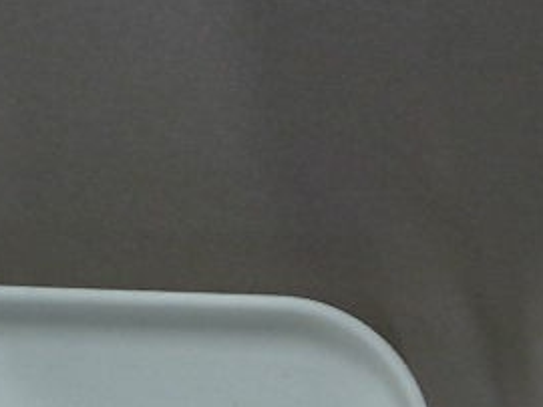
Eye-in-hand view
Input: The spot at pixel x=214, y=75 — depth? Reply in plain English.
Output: Depth: 0.213 meters.
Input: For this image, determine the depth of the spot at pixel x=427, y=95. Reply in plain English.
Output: Close to 0.210 meters.
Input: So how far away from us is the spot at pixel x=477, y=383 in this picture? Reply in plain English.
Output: Its depth is about 0.212 meters.
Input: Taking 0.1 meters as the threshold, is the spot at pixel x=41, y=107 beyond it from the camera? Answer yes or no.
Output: Yes.
